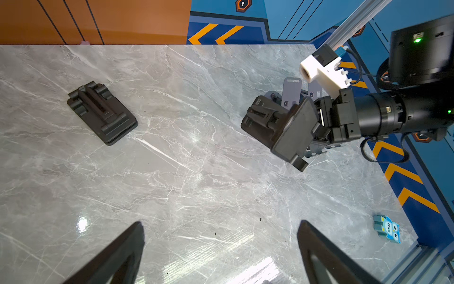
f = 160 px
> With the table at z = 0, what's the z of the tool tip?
23.6 centimetres
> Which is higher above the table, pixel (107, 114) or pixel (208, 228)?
pixel (107, 114)
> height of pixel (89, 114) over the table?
2.0 centimetres
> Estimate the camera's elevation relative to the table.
33.8 centimetres
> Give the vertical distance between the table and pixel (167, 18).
5.5 centimetres
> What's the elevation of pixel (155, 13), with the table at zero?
6.4 centimetres
